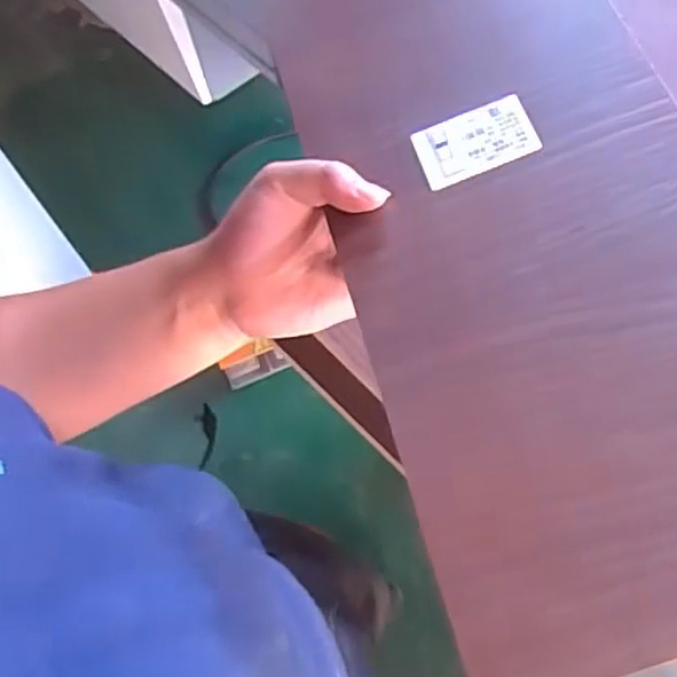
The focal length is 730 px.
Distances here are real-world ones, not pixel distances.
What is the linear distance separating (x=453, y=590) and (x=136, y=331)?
0.23m

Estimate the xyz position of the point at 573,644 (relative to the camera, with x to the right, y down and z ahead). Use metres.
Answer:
(0.089, 0.116, 0.263)

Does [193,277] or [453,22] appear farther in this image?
[453,22]

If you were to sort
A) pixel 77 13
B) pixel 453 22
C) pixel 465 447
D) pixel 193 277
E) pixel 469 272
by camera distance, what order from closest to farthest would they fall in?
pixel 465 447
pixel 469 272
pixel 193 277
pixel 453 22
pixel 77 13

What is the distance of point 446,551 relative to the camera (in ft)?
0.97

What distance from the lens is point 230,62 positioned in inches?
61.58

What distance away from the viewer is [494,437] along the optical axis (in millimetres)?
316

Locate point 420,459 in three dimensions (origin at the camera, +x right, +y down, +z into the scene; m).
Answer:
(0.038, 0.054, 0.320)

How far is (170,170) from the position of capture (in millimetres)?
2094

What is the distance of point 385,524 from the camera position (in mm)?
1408

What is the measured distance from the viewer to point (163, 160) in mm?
2092

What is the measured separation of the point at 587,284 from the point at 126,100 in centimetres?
196.3

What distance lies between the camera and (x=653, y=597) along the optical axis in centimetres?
26.1

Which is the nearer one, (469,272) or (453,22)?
(469,272)

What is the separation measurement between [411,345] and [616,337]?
0.308ft

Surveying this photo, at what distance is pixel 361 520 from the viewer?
142.4 centimetres

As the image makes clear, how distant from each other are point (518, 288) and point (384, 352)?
7.1 centimetres

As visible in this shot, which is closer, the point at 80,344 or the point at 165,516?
the point at 165,516

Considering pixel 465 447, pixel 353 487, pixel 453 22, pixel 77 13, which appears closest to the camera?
pixel 465 447

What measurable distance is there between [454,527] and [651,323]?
0.12 metres

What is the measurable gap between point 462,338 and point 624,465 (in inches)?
3.68

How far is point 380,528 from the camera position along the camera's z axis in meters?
1.41

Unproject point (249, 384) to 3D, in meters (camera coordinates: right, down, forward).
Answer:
(-0.179, 0.099, 1.559)
